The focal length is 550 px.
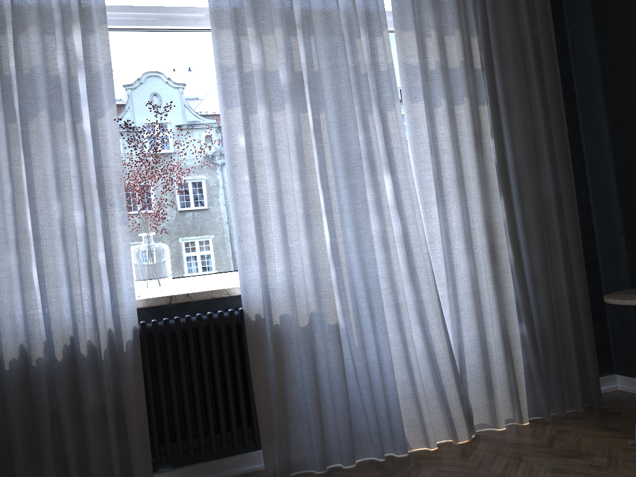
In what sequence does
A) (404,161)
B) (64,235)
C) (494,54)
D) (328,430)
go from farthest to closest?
1. (494,54)
2. (404,161)
3. (328,430)
4. (64,235)

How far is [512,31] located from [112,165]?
2069 millimetres

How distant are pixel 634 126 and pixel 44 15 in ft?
9.18

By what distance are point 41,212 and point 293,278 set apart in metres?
1.04

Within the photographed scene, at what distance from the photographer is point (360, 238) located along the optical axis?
2502mm

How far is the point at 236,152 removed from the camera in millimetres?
2408

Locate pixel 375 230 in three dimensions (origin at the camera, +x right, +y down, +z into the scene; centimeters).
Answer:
(27, -8, 255)

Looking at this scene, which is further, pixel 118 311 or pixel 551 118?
pixel 551 118

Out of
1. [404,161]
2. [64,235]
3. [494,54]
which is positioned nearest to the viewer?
[64,235]

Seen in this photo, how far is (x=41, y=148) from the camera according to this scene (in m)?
2.19

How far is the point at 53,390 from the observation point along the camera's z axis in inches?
84.9

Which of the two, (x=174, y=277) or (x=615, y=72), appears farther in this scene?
(x=615, y=72)

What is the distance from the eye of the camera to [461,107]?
2708 mm

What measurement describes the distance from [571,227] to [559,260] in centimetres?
19

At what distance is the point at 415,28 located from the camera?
2.70 m

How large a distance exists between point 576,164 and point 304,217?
1703mm

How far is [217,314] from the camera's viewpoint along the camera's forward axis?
7.93 ft

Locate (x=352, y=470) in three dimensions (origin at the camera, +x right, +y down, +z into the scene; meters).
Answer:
(0.15, 0.95, 2.36)

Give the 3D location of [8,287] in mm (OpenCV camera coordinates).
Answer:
(-1187, 156, 2112)

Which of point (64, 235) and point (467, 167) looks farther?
point (467, 167)

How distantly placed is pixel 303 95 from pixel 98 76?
861 mm

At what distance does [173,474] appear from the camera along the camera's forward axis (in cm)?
241

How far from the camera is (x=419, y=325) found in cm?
258
